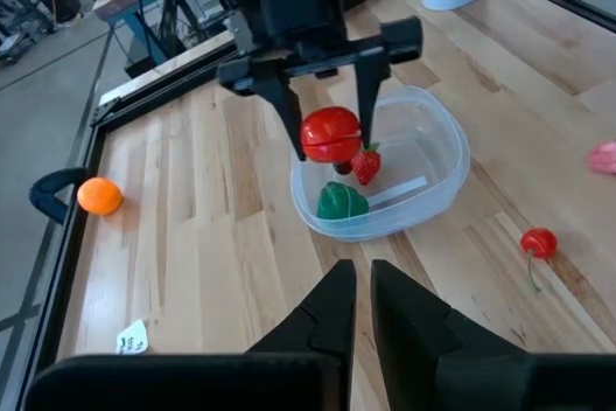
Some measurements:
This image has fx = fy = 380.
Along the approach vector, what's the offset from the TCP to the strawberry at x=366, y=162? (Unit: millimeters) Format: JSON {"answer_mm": 291}
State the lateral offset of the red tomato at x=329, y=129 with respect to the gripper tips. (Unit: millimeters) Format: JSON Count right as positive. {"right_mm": -14}
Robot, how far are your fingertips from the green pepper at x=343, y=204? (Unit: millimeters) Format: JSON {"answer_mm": 248}
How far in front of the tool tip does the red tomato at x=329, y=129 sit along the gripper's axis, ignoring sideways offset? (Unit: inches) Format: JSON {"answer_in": 7.8}
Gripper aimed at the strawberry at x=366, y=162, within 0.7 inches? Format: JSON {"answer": false}
